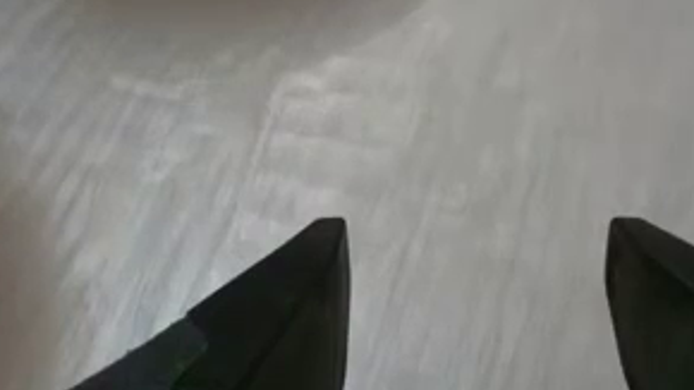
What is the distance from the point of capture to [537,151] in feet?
0.688

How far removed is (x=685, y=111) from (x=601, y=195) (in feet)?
0.127

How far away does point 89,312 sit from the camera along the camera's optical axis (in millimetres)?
190

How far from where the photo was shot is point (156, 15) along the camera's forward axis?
0.751 ft

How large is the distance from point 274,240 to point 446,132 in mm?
56

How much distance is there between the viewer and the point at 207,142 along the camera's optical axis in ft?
0.690

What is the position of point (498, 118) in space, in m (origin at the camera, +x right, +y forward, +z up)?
(0.043, 0.214, 0.022)

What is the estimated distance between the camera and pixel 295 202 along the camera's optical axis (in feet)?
0.666

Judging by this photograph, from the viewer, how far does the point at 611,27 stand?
0.227 metres

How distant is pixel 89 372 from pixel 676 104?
0.552ft

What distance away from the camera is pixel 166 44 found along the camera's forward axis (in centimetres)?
22.5

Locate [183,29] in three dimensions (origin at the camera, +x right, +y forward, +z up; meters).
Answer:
(-0.047, 0.227, 0.048)

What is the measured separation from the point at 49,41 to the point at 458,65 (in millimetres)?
118

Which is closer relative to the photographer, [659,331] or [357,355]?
[659,331]

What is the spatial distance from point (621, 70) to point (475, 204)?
0.063 m

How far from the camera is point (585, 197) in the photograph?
204 millimetres

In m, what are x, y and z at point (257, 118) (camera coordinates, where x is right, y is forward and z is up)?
(-0.024, 0.214, 0.021)

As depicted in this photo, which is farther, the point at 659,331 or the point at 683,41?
the point at 683,41

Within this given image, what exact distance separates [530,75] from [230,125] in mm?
86

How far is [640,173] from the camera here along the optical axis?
20.6 centimetres
